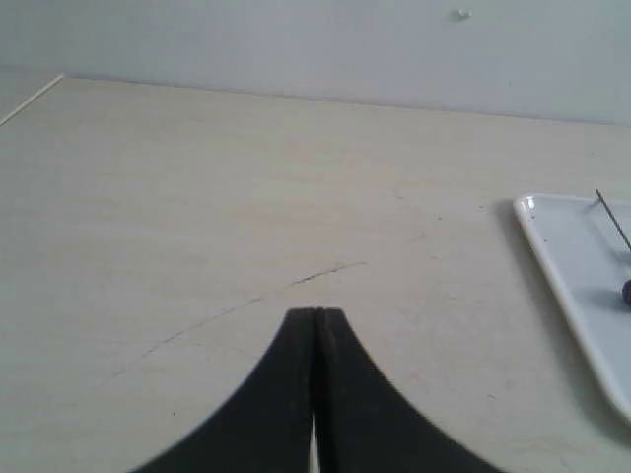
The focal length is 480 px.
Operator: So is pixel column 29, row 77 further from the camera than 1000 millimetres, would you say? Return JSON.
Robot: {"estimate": false}
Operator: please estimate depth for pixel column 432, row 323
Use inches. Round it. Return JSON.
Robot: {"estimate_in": 14}
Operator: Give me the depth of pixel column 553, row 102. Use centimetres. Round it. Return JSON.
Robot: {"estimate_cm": 67}
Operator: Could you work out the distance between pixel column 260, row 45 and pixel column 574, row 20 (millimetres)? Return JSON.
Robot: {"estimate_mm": 390}
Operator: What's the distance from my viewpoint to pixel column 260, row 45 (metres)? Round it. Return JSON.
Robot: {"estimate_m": 0.64}
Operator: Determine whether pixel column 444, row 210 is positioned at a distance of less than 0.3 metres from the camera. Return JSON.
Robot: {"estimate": false}
